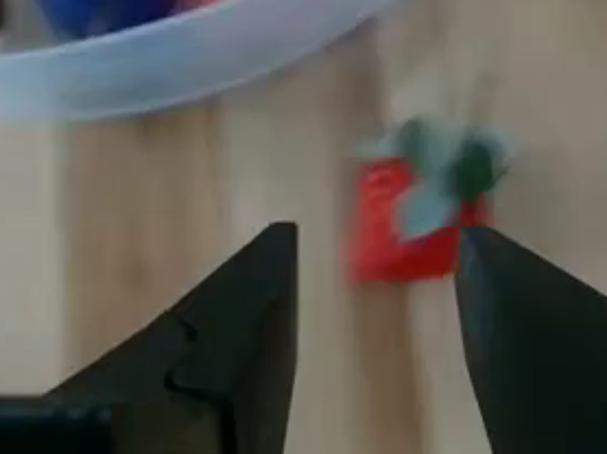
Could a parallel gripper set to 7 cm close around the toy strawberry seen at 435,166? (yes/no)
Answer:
yes
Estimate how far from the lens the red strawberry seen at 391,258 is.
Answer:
16.8 cm
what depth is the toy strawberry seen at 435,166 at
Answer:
16.9 cm
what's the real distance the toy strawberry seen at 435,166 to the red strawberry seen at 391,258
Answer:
2.4 cm
